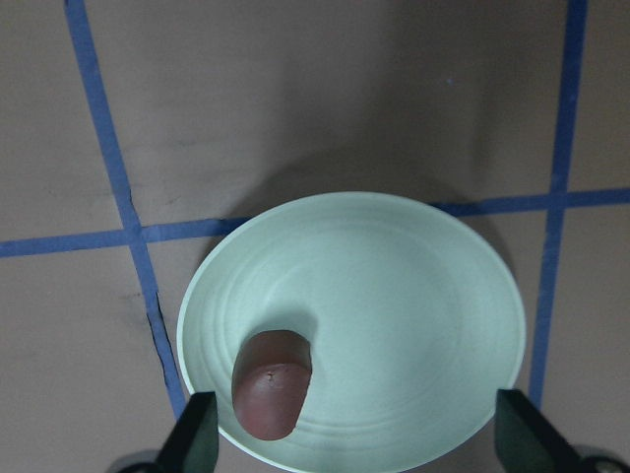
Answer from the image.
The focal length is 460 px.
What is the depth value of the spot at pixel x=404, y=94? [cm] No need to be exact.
23 cm

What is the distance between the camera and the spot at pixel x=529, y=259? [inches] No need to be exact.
11 in

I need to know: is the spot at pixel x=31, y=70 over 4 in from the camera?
yes

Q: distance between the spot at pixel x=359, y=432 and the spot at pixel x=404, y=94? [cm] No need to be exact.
22 cm

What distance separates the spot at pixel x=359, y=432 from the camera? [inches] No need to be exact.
12 in

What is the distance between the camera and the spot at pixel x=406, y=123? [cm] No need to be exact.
24 cm

